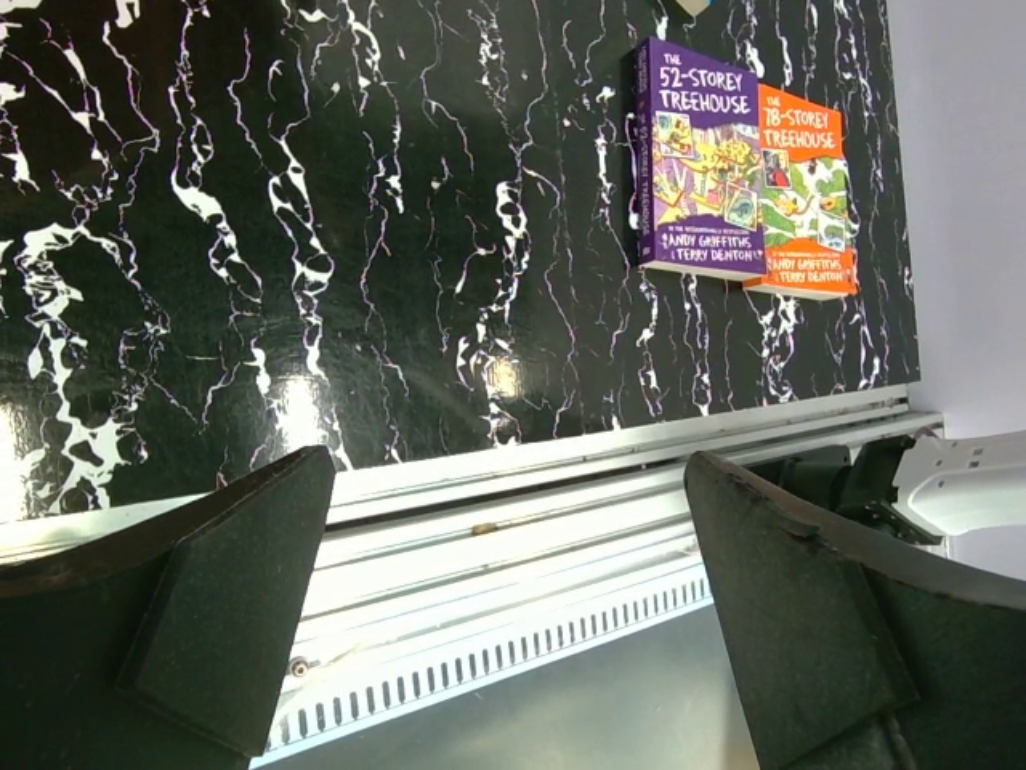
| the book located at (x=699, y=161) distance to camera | 0.556 metres. |
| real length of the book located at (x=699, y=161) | 0.202 metres. |
